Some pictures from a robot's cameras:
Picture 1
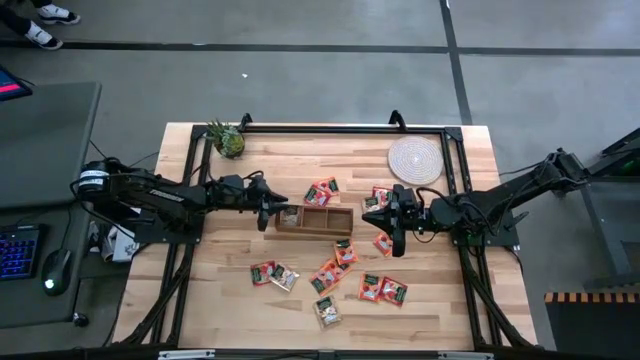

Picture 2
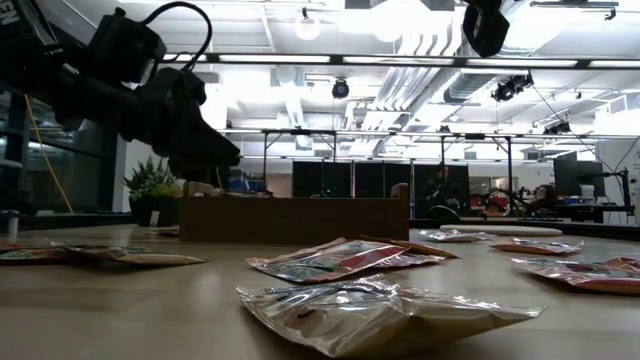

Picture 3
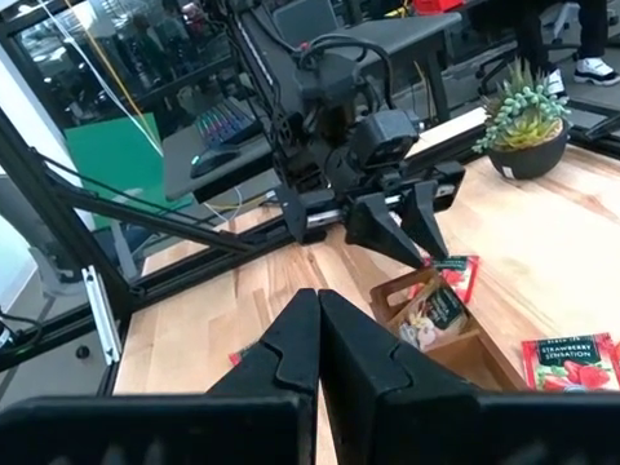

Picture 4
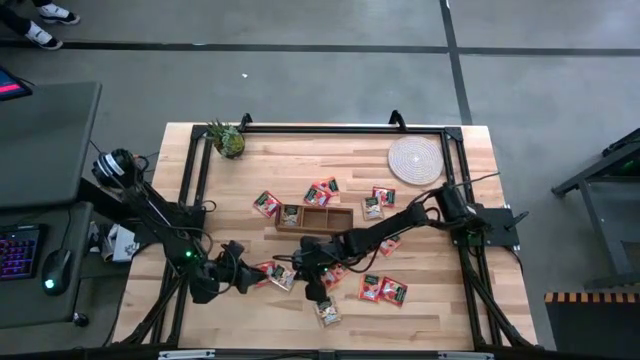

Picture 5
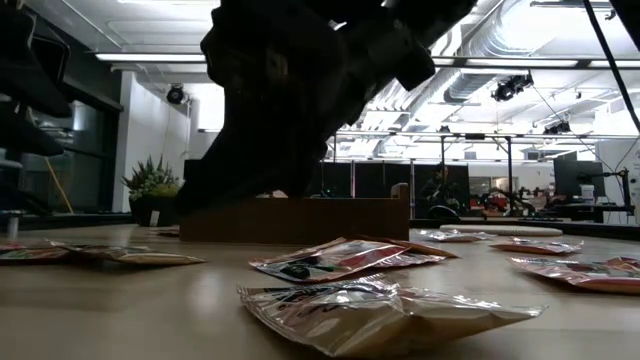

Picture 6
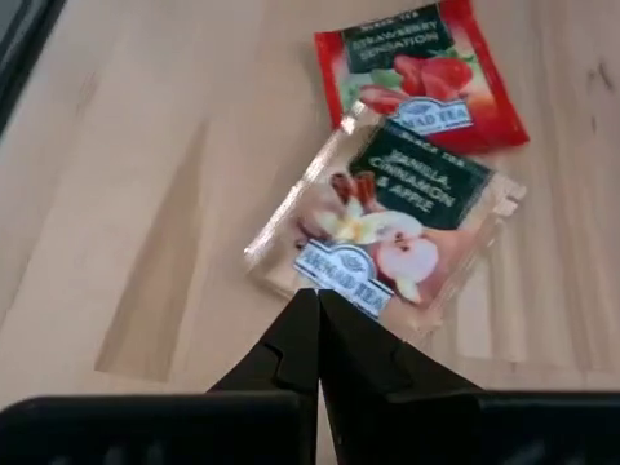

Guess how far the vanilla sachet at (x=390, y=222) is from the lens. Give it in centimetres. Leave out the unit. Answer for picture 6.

14.3

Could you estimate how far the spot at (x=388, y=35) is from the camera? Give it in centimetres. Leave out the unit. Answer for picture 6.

18.1

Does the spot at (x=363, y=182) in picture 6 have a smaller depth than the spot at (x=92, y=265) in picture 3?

yes

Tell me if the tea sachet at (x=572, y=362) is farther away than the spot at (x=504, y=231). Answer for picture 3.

no

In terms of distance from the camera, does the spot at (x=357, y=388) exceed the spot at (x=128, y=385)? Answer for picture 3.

no

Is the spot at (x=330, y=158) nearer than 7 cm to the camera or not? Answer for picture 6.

no

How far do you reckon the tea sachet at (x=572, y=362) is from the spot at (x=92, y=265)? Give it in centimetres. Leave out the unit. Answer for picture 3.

62.6

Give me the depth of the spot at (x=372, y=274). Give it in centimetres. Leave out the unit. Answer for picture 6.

13.8

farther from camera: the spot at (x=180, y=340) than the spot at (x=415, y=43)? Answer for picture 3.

no

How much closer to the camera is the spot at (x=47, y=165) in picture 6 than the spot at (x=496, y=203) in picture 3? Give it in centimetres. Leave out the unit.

38.1

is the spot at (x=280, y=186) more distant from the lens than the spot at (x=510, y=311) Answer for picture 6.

yes

